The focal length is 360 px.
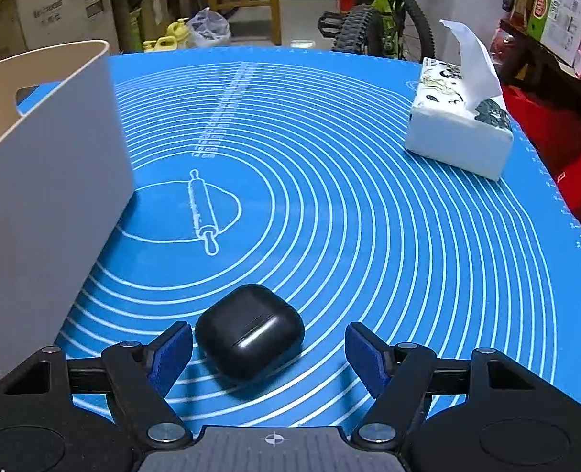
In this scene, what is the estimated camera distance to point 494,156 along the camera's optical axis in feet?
0.859

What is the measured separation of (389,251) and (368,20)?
0.514 metres

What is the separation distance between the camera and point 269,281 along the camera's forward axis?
0.685ft

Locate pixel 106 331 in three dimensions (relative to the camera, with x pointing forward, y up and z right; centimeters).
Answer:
(18.2, -5.4, -10.6)

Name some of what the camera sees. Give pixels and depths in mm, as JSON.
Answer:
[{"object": "tissue pack", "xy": [463, 131], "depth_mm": 260}, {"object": "blue mat", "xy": [372, 222], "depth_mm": 242}, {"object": "beige bin", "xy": [13, 208], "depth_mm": 120}, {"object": "black earbud case", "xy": [250, 339], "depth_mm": 159}]

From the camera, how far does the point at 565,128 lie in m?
0.717

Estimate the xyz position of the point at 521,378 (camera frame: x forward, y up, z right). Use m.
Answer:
(0.071, -0.035, 0.059)

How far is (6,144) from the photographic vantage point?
0.354ft

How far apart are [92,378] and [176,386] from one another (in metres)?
0.093

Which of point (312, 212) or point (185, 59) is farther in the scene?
point (185, 59)

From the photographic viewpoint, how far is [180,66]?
430 mm

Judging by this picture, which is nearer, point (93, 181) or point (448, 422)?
point (448, 422)

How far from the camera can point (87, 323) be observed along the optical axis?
0.605ft

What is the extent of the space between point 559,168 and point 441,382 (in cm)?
100.4

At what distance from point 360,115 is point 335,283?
20.4cm

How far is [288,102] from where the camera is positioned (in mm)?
354

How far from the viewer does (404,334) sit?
0.611ft

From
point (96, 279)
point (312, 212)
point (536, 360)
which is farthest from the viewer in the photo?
point (312, 212)
